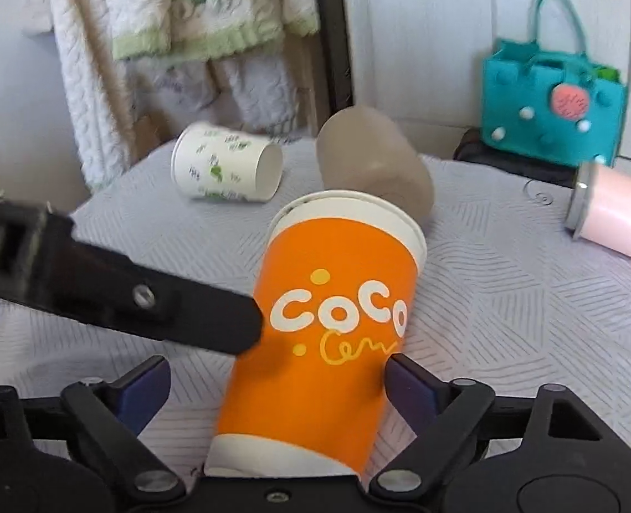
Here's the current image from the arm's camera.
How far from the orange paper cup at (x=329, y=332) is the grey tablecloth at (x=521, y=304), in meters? 0.154 meters
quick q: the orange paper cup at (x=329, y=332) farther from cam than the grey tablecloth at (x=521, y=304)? no
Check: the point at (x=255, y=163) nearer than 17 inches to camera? yes
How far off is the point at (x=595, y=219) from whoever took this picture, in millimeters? 258 millimeters
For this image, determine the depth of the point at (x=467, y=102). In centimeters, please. 89.6 centimeters
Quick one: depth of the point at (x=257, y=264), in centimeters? 28.9 centimeters
